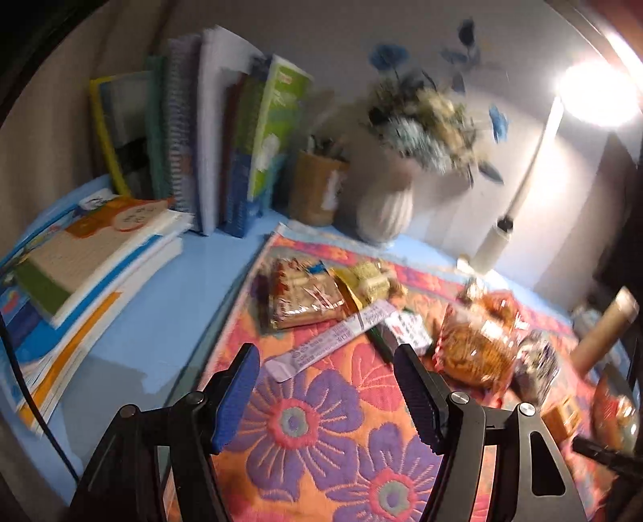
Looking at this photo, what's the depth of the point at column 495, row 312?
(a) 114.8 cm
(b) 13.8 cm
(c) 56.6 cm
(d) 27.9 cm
(d)
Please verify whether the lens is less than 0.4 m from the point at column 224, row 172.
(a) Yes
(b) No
(a)
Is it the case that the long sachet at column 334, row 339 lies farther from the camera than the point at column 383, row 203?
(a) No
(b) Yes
(a)
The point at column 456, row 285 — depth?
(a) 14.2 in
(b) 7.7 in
(a)
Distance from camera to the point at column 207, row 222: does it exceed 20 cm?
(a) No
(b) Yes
(b)
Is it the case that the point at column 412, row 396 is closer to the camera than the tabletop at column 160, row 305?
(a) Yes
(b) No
(a)
